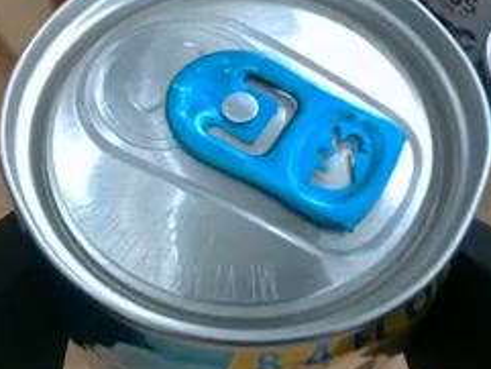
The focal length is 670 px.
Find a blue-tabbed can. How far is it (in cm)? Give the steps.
Pixel: (247, 151)
Endpoints: (66, 283), (485, 98)
Size in the image = √((485 − 66)² + (283 − 98)²) = 458 px
Physical size ≈ 4.7 cm
Depth = focal length × physical size / size in the image = 670 × 4.7 / 458 = 6.9 cm
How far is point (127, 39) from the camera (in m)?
0.08
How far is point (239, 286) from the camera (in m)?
0.06
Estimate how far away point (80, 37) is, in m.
0.08
